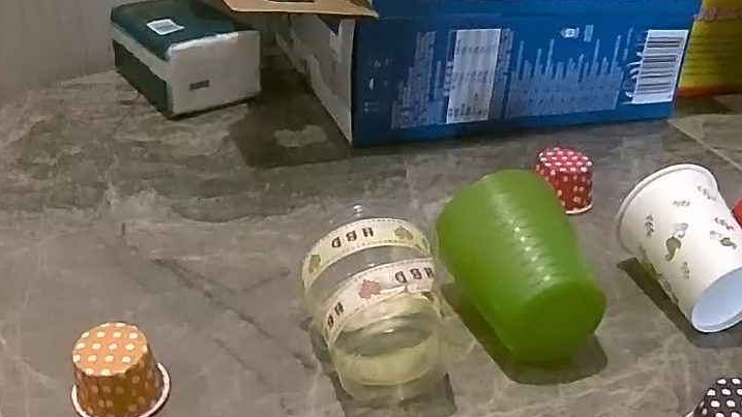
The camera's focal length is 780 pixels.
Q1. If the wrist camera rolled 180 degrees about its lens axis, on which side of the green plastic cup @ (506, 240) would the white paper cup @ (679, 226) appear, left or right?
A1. Left

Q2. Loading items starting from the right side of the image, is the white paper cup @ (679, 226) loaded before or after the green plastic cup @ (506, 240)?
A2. Before

